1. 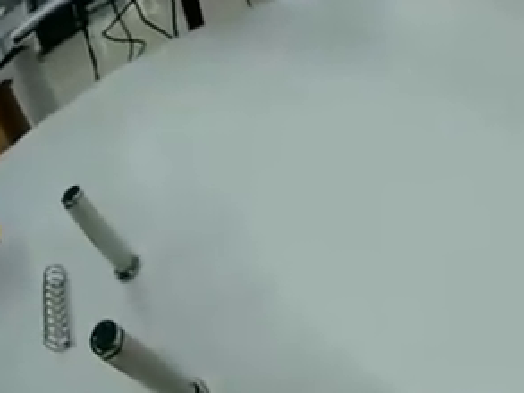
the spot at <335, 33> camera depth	38.5 centimetres
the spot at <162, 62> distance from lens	46.0 centimetres
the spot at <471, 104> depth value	23.6 centimetres
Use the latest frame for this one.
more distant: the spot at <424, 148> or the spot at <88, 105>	The spot at <88, 105>
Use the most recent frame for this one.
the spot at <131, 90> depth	41.5 centimetres
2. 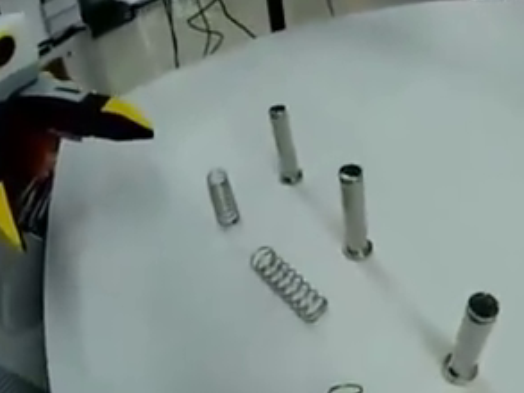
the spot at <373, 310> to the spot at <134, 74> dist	303.9 centimetres
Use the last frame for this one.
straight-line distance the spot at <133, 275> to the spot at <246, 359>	11.1 centimetres
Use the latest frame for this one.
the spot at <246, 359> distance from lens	17.8 centimetres
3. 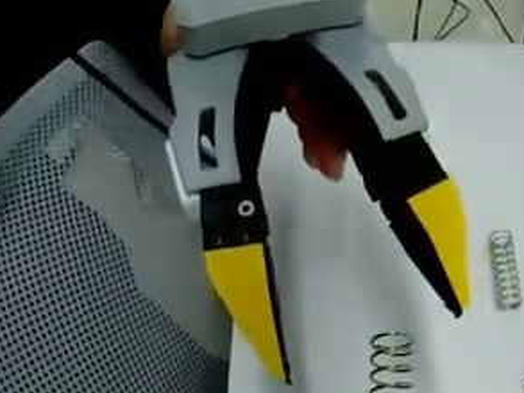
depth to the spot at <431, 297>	19.6 centimetres
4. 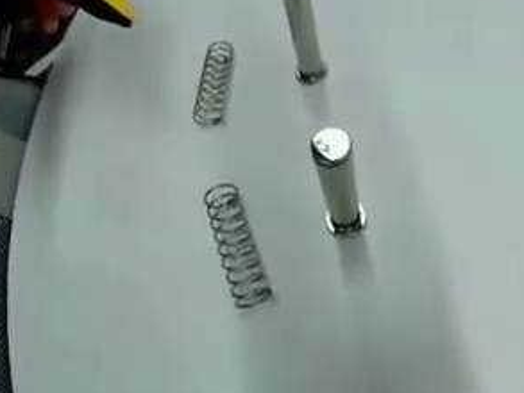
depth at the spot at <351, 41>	20.2 centimetres
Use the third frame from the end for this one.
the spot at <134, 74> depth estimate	281.0 centimetres
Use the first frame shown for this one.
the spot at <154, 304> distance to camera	18.1 centimetres
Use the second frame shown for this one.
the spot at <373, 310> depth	17.9 centimetres
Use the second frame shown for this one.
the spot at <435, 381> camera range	14.0 centimetres
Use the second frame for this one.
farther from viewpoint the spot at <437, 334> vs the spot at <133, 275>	The spot at <133, 275>
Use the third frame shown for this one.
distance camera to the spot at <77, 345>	16.9 centimetres
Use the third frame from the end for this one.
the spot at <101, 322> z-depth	22.5 centimetres
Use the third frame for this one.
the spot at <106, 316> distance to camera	18.8 centimetres
